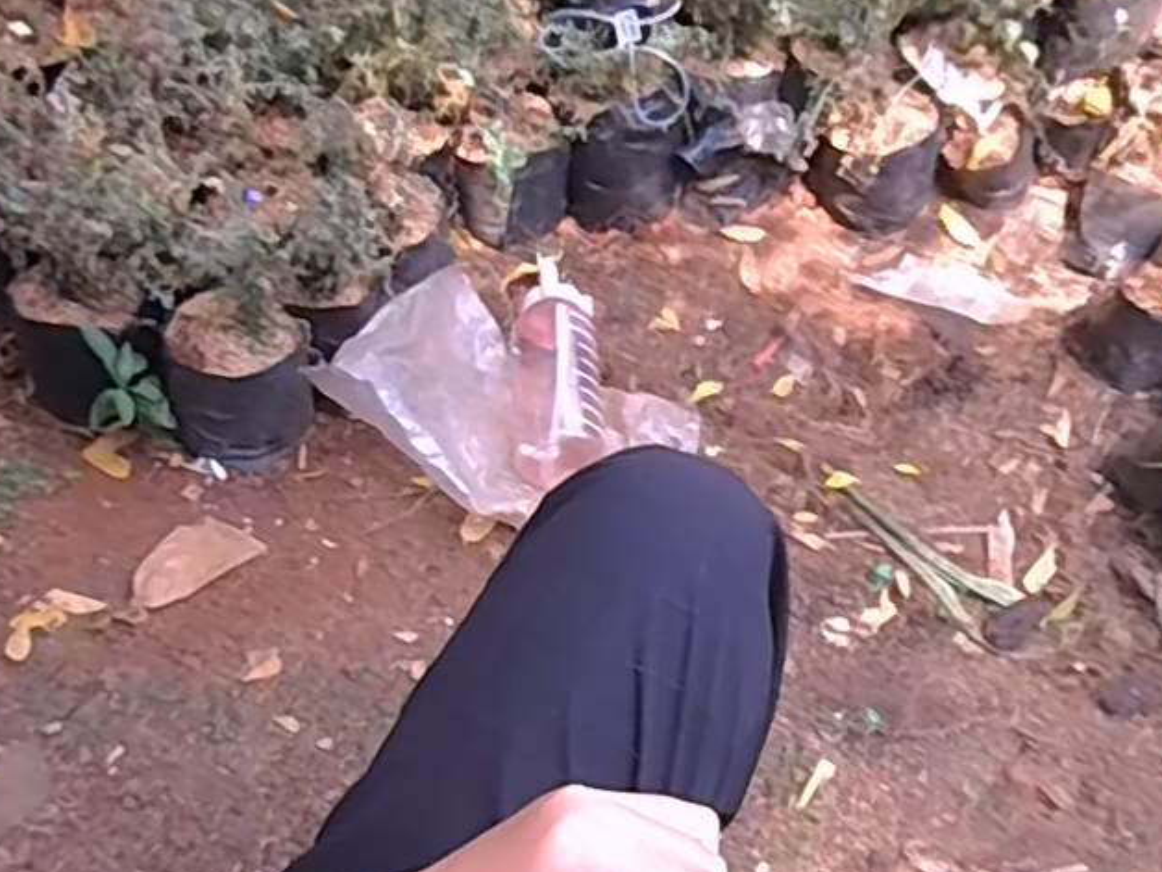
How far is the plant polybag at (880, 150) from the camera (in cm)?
143.1
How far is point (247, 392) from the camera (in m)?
1.138
